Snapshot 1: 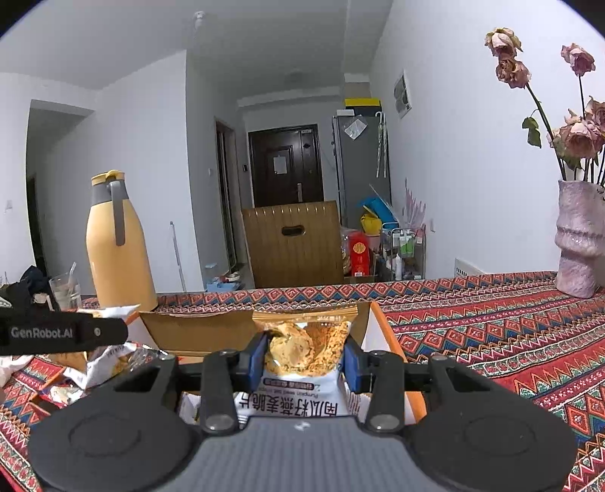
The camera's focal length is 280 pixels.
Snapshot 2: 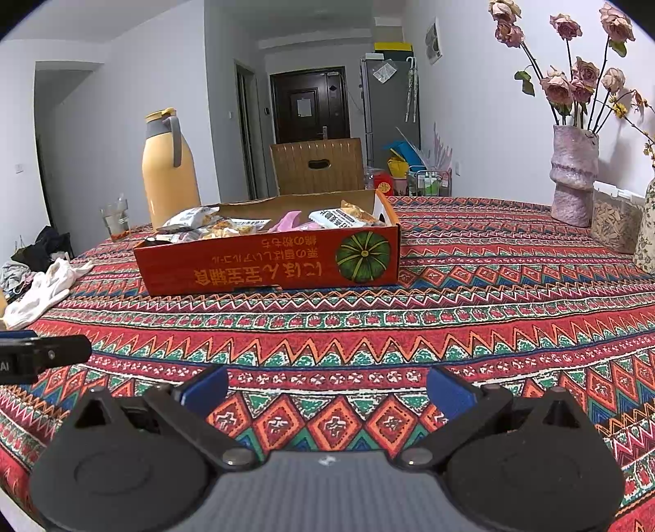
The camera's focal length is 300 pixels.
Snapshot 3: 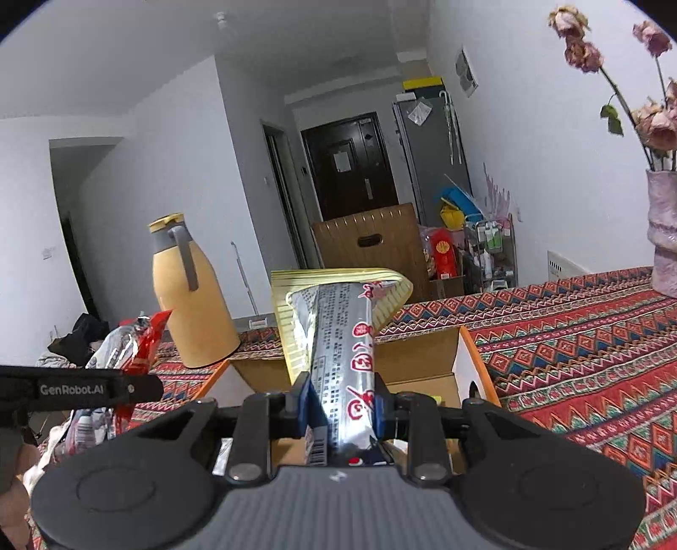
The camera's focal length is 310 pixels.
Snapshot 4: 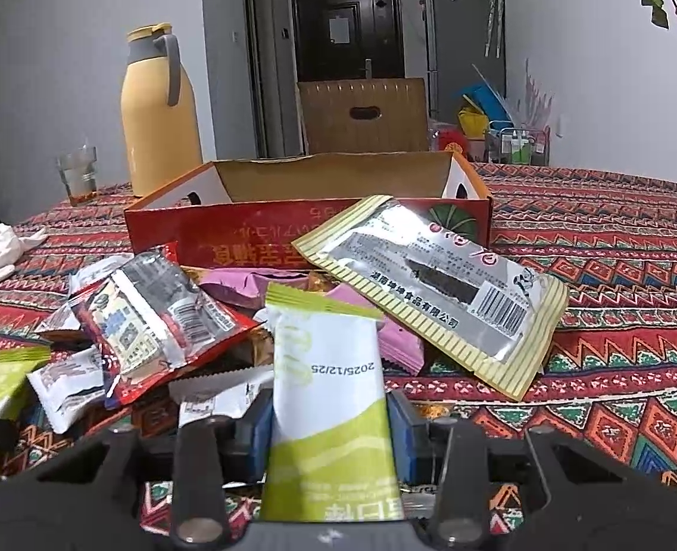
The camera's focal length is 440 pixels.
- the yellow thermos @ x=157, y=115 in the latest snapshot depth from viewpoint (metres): 0.7
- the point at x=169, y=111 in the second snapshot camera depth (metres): 0.6
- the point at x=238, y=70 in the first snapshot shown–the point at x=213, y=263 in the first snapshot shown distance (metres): 2.6
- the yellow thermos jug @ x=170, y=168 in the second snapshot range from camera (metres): 0.6
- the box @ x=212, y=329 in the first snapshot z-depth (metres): 0.4
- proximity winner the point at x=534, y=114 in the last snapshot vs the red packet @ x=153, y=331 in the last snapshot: red packet @ x=153, y=331 in the last snapshot
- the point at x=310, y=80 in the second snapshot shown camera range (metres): 3.9
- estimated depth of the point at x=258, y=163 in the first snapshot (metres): 4.6
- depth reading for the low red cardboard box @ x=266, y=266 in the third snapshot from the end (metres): 0.3
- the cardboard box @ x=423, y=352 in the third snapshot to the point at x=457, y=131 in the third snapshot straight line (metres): 2.9
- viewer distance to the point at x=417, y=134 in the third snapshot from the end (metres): 2.7
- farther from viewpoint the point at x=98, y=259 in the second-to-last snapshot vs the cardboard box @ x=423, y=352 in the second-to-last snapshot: point at x=98, y=259 in the second-to-last snapshot
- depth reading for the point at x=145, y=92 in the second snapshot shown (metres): 2.2
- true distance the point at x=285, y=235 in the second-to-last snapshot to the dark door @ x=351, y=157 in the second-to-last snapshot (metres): 1.9
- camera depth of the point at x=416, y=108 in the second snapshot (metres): 2.6
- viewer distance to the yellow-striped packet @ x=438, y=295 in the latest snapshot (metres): 0.3
